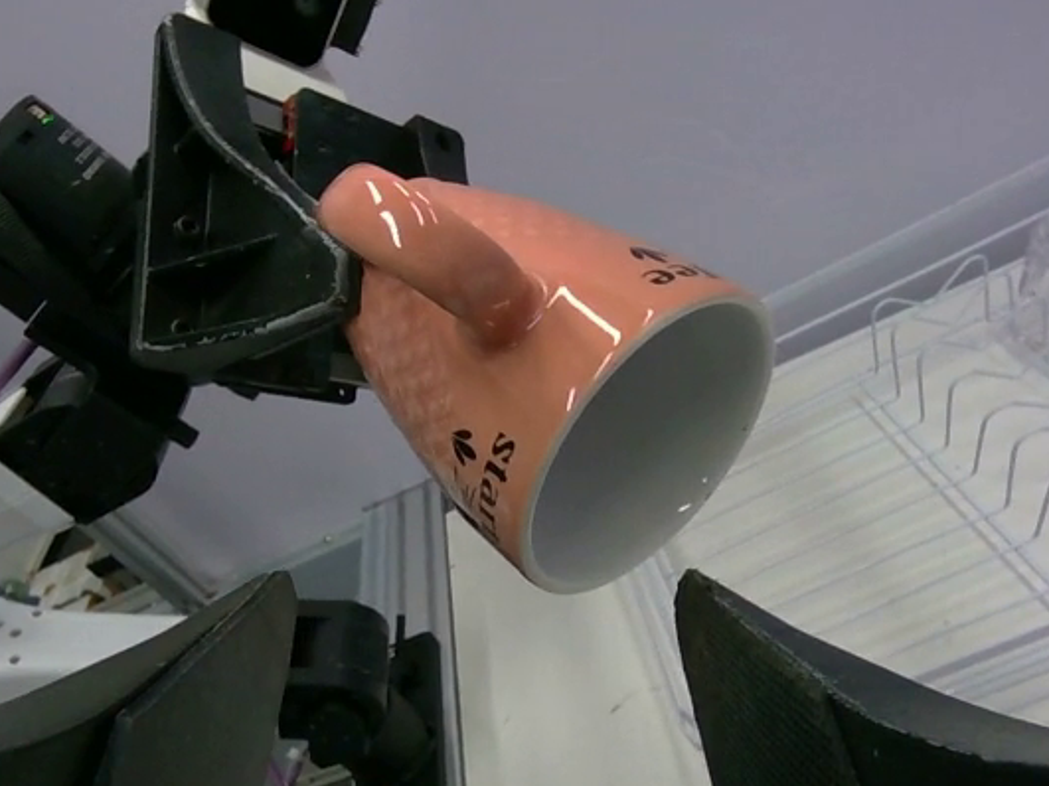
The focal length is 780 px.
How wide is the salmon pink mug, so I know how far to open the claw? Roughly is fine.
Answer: The salmon pink mug: about 0.06 m.
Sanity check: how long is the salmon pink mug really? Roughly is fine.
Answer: It's about 0.09 m long.
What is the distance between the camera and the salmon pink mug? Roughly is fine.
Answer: That's 0.12 m.
